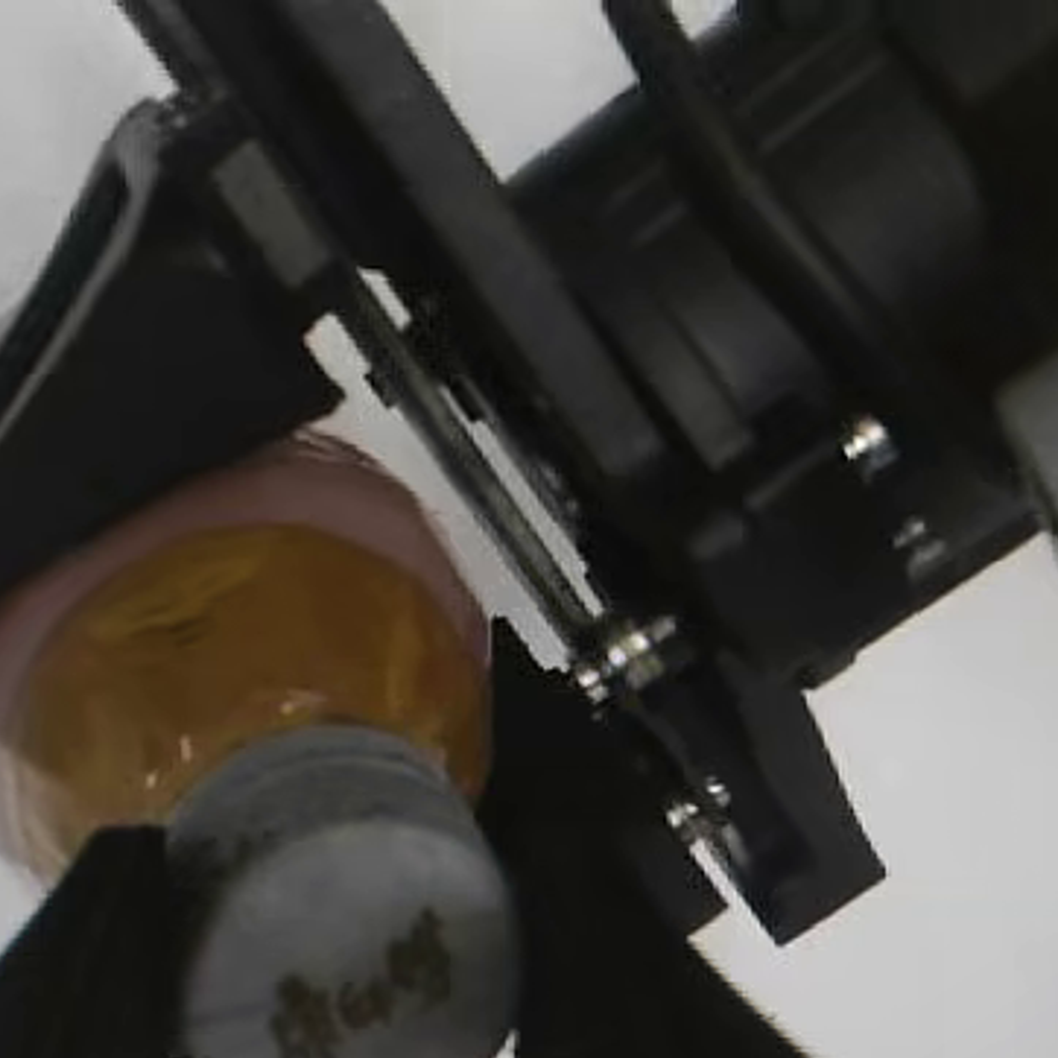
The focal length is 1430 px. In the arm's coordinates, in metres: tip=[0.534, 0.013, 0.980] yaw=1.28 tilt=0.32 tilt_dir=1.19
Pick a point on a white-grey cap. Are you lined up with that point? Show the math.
White-grey cap: pixel (352, 963)
Where the gripper would land: (349, 948)
Offset right in the image ~ -0.004 m
Offset up in the image ~ 0.008 m
Image right, in the arm's axes = (cos(yaw), sin(yaw)) = (cos(1.28), sin(1.28)) = (0.287, 0.958)
Image up, in the arm's axes = (-sin(yaw), cos(yaw)) = (-0.958, 0.287)
Move = offset right * image right + offset up * image up = -0.004 * (0.287, 0.958) + 0.008 * (-0.958, 0.287) = (-0.009, -0.002) m
Goal = tip + move = (0.534, 0.013) + (-0.009, -0.002) = (0.525, 0.011) m
Distance to move = sqrt((-0.009)**2 + (-0.002)**2) = 0.009 m
Lined up (within 0.02 m)? 0.009 < 0.02, so yes
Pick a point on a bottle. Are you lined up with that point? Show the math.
Bottle: pixel (249, 673)
Where the gripper would land: (349, 948)
Offset right in the image ~ -0.002 m
Offset up in the image ~ 0.016 m
Image right, in the arm's axes = (cos(yaw), sin(yaw)) = (cos(1.28), sin(1.28)) = (0.287, 0.958)
Image up, in the arm's axes = (-sin(yaw), cos(yaw)) = (-0.958, 0.287)
Move = offset right * image right + offset up * image up = -0.002 * (0.287, 0.958) + 0.016 * (-0.958, 0.287) = (-0.016, 0.003) m
Goal = tip + move = (0.534, 0.013) + (-0.016, 0.003) = (0.518, 0.016) m
Distance to move = sqrt((-0.016)**2 + 0.003**2) = 0.016 m
Lined up (within 0.02 m)? 0.016 < 0.02, so yes
